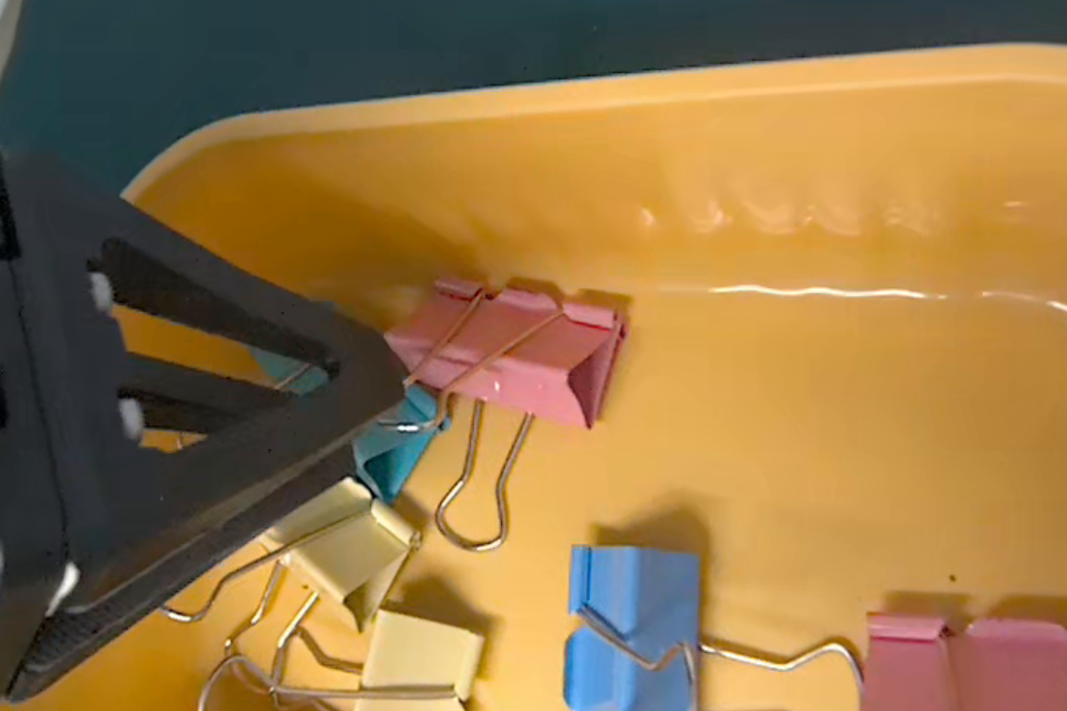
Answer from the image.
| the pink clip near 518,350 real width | 0.03 meters |
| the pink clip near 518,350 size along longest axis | 0.05 meters |
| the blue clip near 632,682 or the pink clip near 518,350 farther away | the pink clip |
